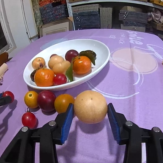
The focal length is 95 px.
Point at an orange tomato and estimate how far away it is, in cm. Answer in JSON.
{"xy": [63, 103], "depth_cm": 14.4}
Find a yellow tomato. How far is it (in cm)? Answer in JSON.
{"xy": [31, 99], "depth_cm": 15.8}
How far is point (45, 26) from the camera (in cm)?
124.1
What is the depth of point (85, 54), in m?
0.211
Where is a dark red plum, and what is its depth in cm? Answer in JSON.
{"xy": [46, 100], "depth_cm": 14.9}
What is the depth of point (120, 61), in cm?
26.5
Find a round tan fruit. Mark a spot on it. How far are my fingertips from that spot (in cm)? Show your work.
Where the fingertips would meet: at (91, 108), depth ~ 12.9 cm
Round tan fruit: at (90, 106), depth ~ 11.2 cm
Ahead = object depth - fingertip depth = 11.2 - 12.9 = -1.7 cm
Right of the fingertips ~ -0.1 cm
Down from the fingertips ~ -0.7 cm
Straight-line distance = sqrt(ahead**2 + right**2 + down**2) = sqrt((-1.7)**2 + (-0.1)**2 + (-0.7)**2) = 1.8 cm
